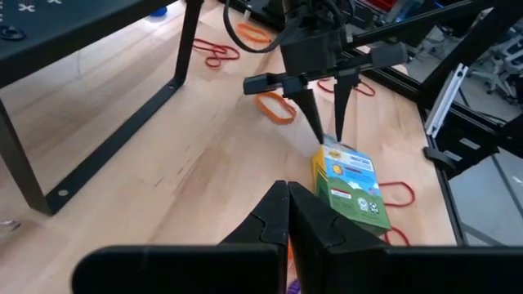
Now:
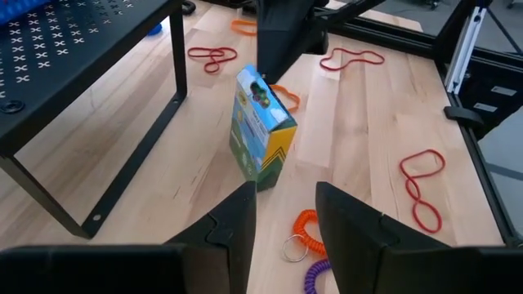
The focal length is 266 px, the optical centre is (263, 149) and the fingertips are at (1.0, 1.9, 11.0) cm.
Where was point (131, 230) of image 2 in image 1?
[103, 213]
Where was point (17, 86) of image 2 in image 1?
[18, 15]
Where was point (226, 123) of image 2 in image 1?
[222, 120]
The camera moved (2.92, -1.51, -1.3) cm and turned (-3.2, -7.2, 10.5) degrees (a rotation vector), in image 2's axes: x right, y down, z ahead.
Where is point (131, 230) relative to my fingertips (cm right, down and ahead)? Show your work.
In image 1: (103, 213)
Lens distortion: small
Corrected for the turn = (103, 213) rotated by (3.2, 7.2, -10.5) degrees = (159, 217)
Shift in x = 159 - 131 = 28 px
Pixels from centre = 159 - 263 = -104 px
Depth = (focal length * move right - pixels from centre * move ahead) / shift = (266 * 2.92 - (-104) * (-1.3)) / 28 = (776.72 - 135.2) / 28 = 641.52 / 28 = 22.9 cm
Right of the camera ≈ -11.5 cm
Down from the camera ≈ 7.1 cm
Offset = (right, down, depth) - fingertips = (-11.5, 7.1, 22.9) - (1.0, 1.9, 11.0) = (-12.5, 5.2, 11.9) cm
Would the fingertips close on that exact spot? no
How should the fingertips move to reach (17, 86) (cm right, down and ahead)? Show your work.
In image 1: (18, 15)
Lens distortion: small
Corrected for the turn = (18, 15) rotated by (3.2, 7.2, -10.5) degrees = (50, 52)
Shift in y = 52 - 86 = -34 px
Pixels from centre = 52 - 149 = -97 px
Depth = (focal length * move down - pixels from centre * move ahead) / shift = (266 * (-1.51) - (-97) * (-1.3)) / (-34) = (-401.66 - 126.1) / (-34) = -527.76 / (-34) = 15.5 cm
Right of the camera ≈ -14.6 cm
Down from the camera ≈ -3.7 cm
Offset = (right, down, depth) - fingertips = (-14.6, -3.7, 15.5) - (1.0, 1.9, 11.0) = (-15.6, -5.6, 4.5) cm
Would the fingertips close on that exact spot? no
